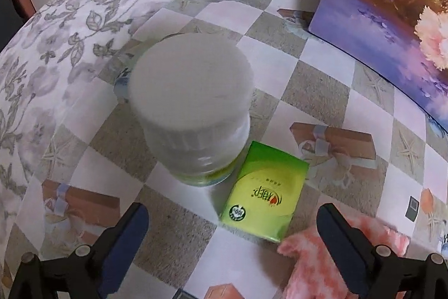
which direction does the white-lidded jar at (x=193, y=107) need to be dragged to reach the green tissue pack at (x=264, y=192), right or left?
Right.
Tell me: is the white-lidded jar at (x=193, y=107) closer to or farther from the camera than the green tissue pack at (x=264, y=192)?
Closer.
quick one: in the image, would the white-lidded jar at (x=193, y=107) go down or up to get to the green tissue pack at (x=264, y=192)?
Down.
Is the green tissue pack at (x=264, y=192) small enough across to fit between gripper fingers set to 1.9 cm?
No.
